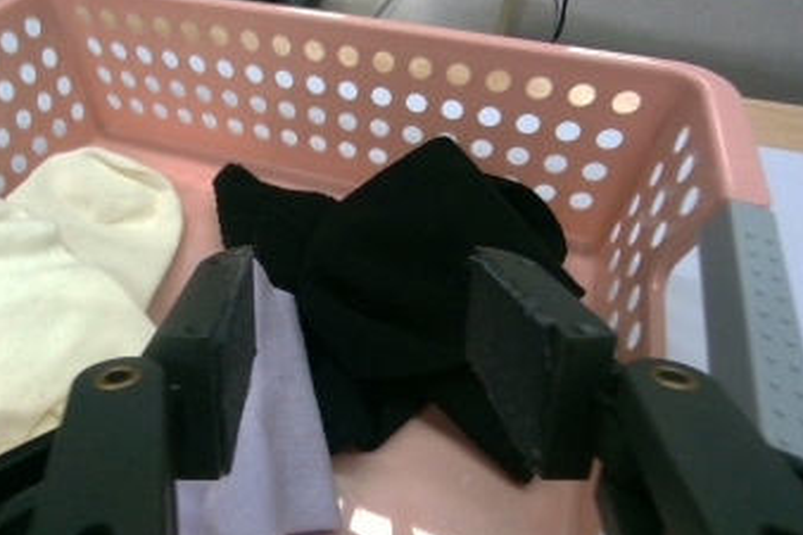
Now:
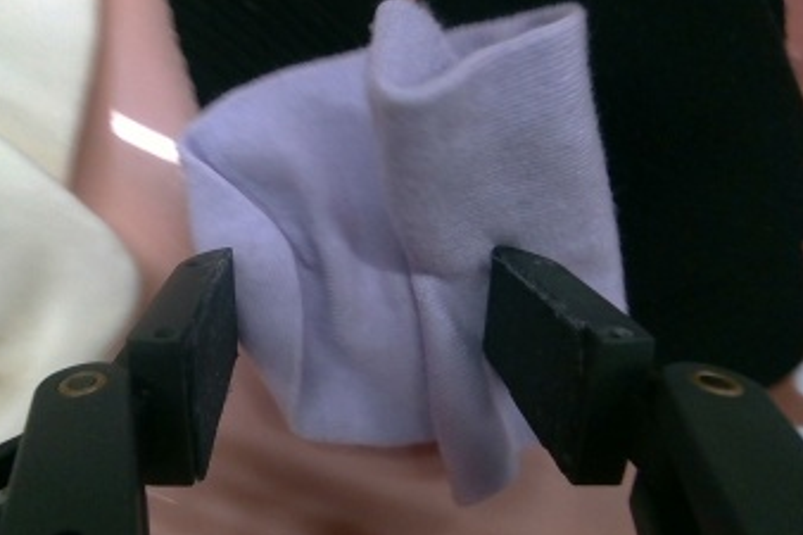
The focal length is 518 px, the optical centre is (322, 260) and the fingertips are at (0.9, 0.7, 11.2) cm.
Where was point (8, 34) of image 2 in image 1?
[132, 244]
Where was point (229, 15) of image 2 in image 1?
[248, 229]
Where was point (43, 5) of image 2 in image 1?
[153, 233]
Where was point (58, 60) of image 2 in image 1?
[155, 256]
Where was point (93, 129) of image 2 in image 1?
[165, 290]
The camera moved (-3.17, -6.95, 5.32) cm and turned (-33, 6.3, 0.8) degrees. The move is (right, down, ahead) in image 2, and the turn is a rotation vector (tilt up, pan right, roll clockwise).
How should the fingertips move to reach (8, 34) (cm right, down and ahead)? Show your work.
In image 1: (132, 244)
Lens distortion: small
Corrected for the turn = (132, 244) rotated by (33, -6.3, -0.8) degrees = (9, -107)
Shift in y = -107 - 34 = -141 px
Pixels from centre = -107 - 260 = -367 px
Depth = (focal length * move down - pixels from centre * move ahead) / shift = (518 * (-6.95) - (-367) * 5.32) / (-141) = (-3600.1 - (-1952.44)) / (-141) = -1647.66 / (-141) = 11.7 cm
Right of the camera = (x - centre x) * depth / focal length = (8 - 322) * 11.7 / 518 = -7.1 cm
Down from the camera = (y - centre y) * depth / focal length = (34 - 260) * 11.7 / 518 = -5.1 cm
Offset = (right, down, depth) - fingertips = (-7.1, -5.1, 11.7) - (0.9, 0.7, 11.2) = (-8.0, -5.8, 0.5) cm
Between the fingers? no
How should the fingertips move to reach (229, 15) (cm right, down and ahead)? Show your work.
In image 1: (248, 229)
Lens distortion: small
Corrected for the turn = (248, 229) rotated by (33, -6.3, -0.8) degrees = (158, -127)
Shift in y = -127 - 15 = -142 px
Pixels from centre = -127 - 260 = -387 px
Depth = (focal length * move down - pixels from centre * move ahead) / shift = (518 * (-6.95) - (-387) * 5.32) / (-142) = (-3600.1 - (-2058.84)) / (-142) = -1541.26 / (-142) = 10.9 cm
Right of the camera = (x - centre x) * depth / focal length = (229 - 322) * 10.9 / 518 = -2.0 cm
Down from the camera = (y - centre y) * depth / focal length = (15 - 260) * 10.9 / 518 = -5.2 cm
Offset = (right, down, depth) - fingertips = (-2.0, -5.2, 10.9) - (0.9, 0.7, 11.2) = (-2.9, -5.9, -0.3) cm
Between the fingers? no
